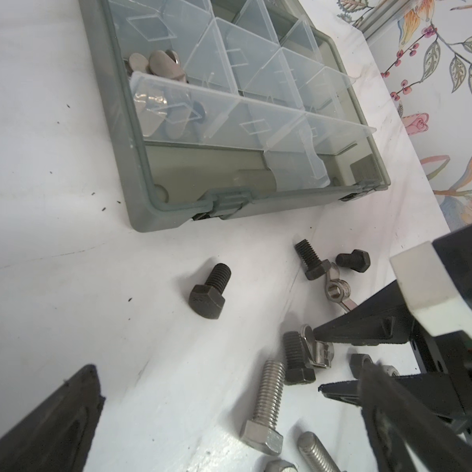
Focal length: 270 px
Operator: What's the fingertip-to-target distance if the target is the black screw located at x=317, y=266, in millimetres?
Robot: Around 167 mm.
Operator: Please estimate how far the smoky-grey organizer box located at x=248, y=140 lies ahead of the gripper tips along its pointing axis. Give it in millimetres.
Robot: Around 181 mm.
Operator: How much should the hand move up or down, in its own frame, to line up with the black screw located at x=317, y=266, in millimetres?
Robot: Down 49 mm.
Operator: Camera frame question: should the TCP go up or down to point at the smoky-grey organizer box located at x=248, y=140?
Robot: Up.
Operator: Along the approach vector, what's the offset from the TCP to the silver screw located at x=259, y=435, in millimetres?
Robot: Around 27 mm.
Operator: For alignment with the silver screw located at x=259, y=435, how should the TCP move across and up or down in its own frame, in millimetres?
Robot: Right 18 mm, down 84 mm.
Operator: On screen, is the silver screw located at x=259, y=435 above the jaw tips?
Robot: No.
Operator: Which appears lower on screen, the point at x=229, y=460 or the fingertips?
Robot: The point at x=229, y=460.
